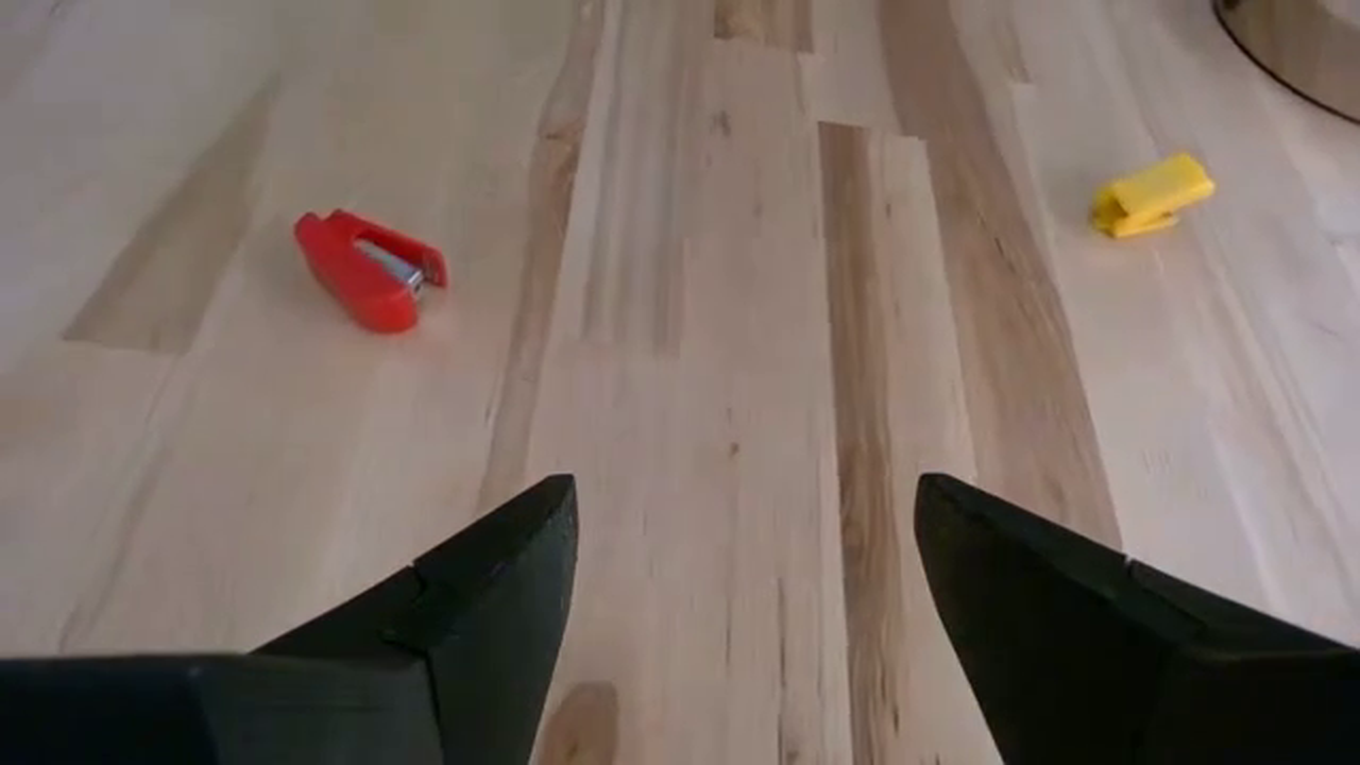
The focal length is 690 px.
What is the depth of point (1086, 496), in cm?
20.9
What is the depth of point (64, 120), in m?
0.21
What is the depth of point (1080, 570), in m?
0.07
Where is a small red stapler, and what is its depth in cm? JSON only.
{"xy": [368, 266], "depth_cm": 18.7}
